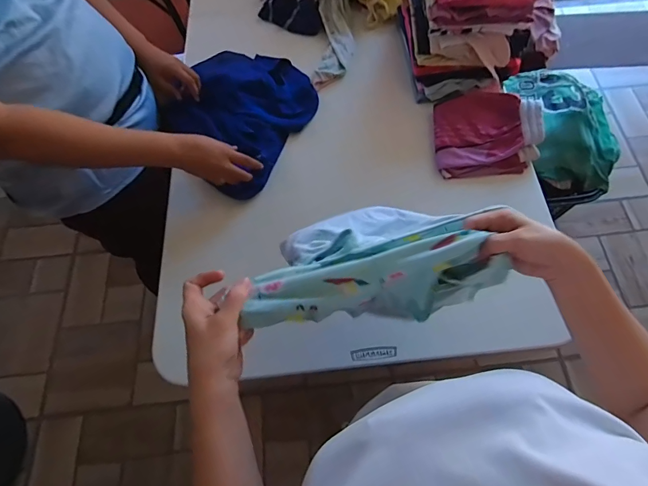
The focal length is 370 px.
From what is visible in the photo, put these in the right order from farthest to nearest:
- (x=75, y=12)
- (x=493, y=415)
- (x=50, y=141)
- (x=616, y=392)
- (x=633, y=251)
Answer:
(x=633, y=251)
(x=75, y=12)
(x=50, y=141)
(x=616, y=392)
(x=493, y=415)

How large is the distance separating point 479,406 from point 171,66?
0.846 metres

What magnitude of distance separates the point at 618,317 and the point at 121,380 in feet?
4.689

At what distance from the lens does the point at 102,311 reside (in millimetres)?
1455

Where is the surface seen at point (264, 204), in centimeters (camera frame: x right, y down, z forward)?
(-11.4, -7.6, 74.7)

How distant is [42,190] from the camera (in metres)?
0.701

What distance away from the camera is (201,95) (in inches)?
32.97

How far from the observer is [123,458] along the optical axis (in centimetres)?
127.8

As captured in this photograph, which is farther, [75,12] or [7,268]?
[7,268]

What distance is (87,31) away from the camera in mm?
624

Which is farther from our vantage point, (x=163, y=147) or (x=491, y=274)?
(x=163, y=147)

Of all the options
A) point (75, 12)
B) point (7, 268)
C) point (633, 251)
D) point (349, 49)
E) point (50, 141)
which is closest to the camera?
point (50, 141)

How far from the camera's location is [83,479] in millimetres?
1247

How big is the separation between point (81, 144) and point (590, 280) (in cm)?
68.5

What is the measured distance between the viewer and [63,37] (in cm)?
59.4

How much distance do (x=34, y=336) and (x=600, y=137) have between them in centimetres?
207.1

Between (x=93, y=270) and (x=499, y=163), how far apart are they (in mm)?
1482

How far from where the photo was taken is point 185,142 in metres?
0.646

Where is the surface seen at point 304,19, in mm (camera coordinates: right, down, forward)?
(-44, -554, 930)

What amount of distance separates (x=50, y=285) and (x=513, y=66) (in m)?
1.776

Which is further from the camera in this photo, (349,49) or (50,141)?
(349,49)

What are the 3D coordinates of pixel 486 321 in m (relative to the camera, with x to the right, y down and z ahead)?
(0.312, 0.150, 0.688)

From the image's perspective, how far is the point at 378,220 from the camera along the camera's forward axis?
0.487 metres
